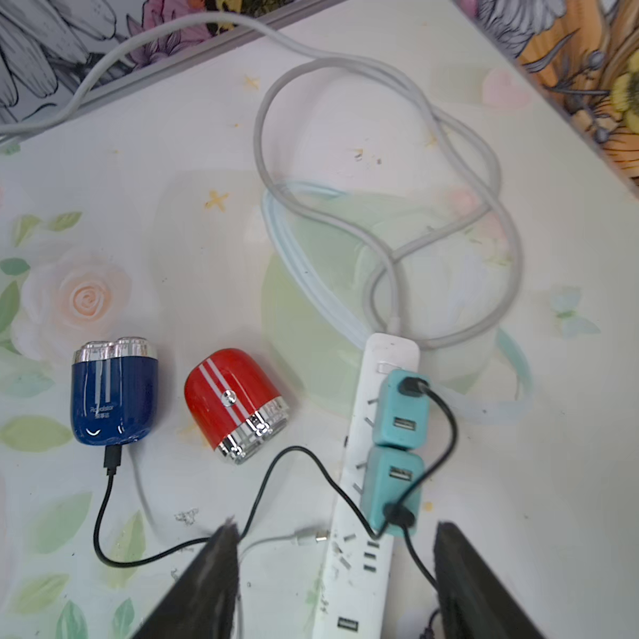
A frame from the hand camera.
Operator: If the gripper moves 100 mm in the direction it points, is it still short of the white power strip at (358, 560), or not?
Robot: no
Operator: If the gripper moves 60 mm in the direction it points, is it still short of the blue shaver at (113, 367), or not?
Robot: yes
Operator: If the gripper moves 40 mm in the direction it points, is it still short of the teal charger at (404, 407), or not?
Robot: yes
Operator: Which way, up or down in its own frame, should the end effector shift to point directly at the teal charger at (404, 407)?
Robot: down
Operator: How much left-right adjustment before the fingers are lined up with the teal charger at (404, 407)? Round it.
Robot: right 4 cm
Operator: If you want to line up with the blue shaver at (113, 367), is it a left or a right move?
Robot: left
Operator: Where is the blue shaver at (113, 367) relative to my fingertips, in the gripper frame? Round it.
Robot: left 15 cm, down 4 cm, forward 15 cm
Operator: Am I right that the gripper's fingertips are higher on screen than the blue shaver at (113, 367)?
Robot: no
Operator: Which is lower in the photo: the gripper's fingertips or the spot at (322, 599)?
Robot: the spot at (322, 599)
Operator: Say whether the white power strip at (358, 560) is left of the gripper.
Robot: no
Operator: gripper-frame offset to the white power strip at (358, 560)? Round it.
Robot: right 1 cm, down 13 cm, forward 8 cm
